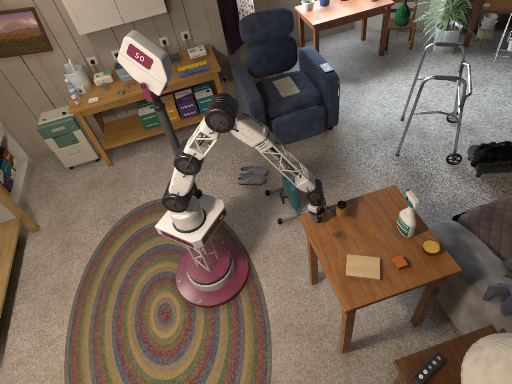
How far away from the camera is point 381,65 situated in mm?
4249

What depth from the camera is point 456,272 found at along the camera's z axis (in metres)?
1.68

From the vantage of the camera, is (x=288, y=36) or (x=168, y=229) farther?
(x=288, y=36)

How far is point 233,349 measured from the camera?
2.31 m

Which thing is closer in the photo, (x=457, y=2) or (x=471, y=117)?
(x=471, y=117)

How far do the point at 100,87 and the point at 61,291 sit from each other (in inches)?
73.40

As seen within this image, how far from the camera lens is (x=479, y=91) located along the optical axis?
12.041 ft

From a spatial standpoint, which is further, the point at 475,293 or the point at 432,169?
the point at 432,169

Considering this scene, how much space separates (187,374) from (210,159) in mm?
1991

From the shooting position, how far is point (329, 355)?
2.20 meters

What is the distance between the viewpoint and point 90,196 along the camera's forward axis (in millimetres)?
3470

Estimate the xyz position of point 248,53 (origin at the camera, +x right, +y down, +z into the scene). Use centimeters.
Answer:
(-7.3, -134.3, 343.7)

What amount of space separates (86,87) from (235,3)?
1.77 metres

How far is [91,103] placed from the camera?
3.19 metres

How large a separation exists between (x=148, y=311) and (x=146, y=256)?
48.4cm

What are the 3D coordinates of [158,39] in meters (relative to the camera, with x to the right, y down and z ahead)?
(-0.962, -1.505, 3.499)

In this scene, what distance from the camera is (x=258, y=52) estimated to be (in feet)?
11.28

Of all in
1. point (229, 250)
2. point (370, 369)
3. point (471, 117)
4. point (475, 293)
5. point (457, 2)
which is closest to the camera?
point (475, 293)

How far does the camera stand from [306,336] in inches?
90.54

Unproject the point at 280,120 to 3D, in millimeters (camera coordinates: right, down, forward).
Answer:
(223, -651, 3227)

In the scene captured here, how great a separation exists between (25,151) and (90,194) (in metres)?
1.13

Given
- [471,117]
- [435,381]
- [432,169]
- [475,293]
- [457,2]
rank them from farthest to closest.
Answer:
1. [457,2]
2. [471,117]
3. [432,169]
4. [475,293]
5. [435,381]

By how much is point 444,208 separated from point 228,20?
280.5cm
